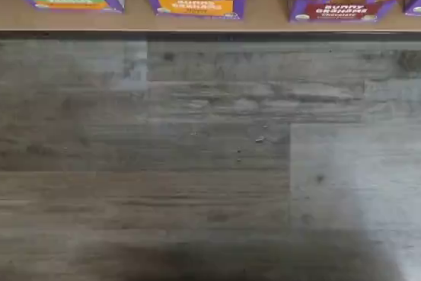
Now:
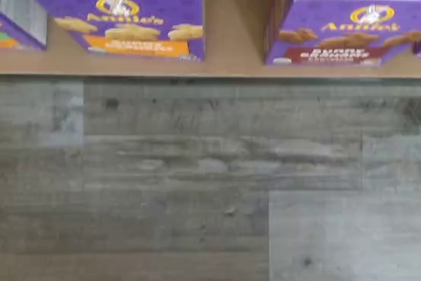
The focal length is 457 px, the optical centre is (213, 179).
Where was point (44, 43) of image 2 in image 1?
[123, 5]
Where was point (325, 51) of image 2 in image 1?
[334, 7]
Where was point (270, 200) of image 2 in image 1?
[291, 131]
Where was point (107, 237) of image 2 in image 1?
[165, 159]
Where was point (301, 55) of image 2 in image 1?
[317, 11]
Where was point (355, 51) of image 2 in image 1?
[356, 7]
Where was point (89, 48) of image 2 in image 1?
[158, 9]
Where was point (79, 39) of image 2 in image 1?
[152, 1]
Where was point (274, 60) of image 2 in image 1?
[296, 16]
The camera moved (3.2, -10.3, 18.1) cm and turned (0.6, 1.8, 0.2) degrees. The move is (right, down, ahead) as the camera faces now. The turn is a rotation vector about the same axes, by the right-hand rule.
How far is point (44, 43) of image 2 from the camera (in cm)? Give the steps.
In image 1: (123, 5)
Lens distortion: small
Without the rotation = (123, 5) rotated by (-0.6, -1.8, -0.2) degrees = (108, 10)
Shift in x = 108 − 44 = 64 px
Pixels from centre = 108 − 213 = -105 px
Depth = (focal length × move right − pixels from centre × move ahead) / shift = (457 × 3.2 − (-105) × 18.1) / 64 = (1462.4 − (-1900.5)) / 64 = 3362.9 / 64 = 52.5 cm
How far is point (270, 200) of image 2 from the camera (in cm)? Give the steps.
In image 1: (291, 131)
Lens distortion: small
Without the rotation = (291, 131) rotated by (-0.6, -1.8, -0.2) degrees = (276, 136)
Shift in y = 136 − 200 = -64 px
Pixels from centre = 136 − 179 = -43 px
Depth = (focal length × move down − pixels from centre × move ahead) / shift = (457 × (-10.3) − (-43) × 18.1) / (-64) = (-4707.1 − (-778.3)) / (-64) = -3928.8 / (-64) = 61.4 cm
